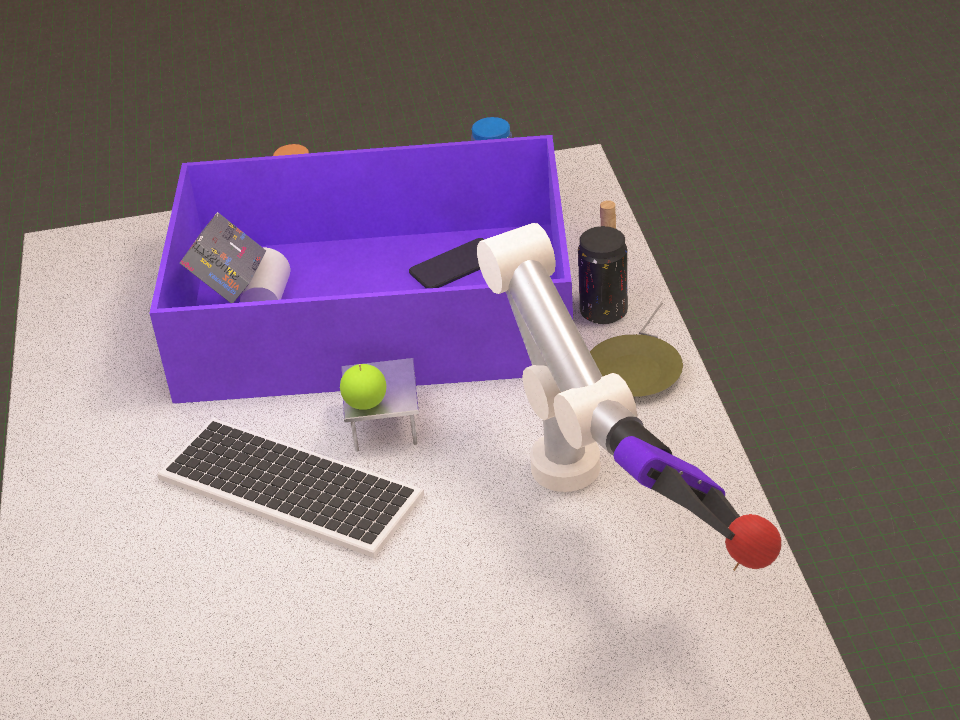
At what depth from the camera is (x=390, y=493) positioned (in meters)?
2.101

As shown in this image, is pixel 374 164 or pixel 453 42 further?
pixel 453 42

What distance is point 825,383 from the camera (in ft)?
10.995

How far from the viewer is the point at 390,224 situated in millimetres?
2586

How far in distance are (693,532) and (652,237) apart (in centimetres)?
187.0

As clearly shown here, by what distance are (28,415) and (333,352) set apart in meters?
0.472

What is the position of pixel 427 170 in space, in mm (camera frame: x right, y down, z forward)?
(-85, -308, 2521)

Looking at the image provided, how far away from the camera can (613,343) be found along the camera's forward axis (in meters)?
2.321

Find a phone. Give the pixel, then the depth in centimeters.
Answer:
(447,266), 250.9 centimeters

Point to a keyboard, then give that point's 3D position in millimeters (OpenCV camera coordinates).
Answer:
(293, 486), at (-256, 173, 2124)

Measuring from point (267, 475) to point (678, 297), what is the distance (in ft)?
5.539

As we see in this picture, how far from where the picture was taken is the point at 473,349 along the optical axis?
88.94 inches

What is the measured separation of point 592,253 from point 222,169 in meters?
0.637

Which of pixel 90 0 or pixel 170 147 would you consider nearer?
pixel 170 147

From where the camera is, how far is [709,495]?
179.3 cm

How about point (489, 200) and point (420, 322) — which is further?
point (489, 200)

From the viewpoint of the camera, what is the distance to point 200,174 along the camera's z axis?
2.512 metres

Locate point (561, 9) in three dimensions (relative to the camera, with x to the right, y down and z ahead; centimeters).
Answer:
(25.2, -108.3, 479.1)

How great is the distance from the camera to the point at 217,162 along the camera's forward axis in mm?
2502
